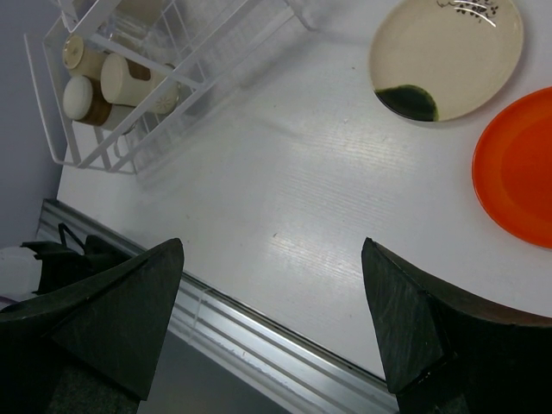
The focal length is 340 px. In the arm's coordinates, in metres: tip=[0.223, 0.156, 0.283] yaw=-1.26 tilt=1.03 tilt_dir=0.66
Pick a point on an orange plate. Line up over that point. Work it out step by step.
Orange plate: pixel (512, 157)
Spot straight below the gripper: (401, 234)
Offset right in the image ≈ 0.110 m
Offset up in the image ≈ 0.077 m
Image right, in the arm's axes = (cos(yaw), sin(yaw)) = (cos(-1.26), sin(-1.26)) = (0.306, -0.952)
Image up, in the arm's axes = (-sin(yaw), cos(yaw)) = (0.952, 0.306)
Move = offset right · image right + offset up · image up = 0.110 · (0.306, -0.952) + 0.077 · (0.952, 0.306) = (0.107, -0.081) m
Goal = tip + move = (0.223, 0.156) + (0.107, -0.081) = (0.330, 0.075) m
Distance to move = √(0.107² + (-0.081)²) = 0.134 m
Lined up before moving (within 0.02 m)? 0.134 ≥ 0.02, so no
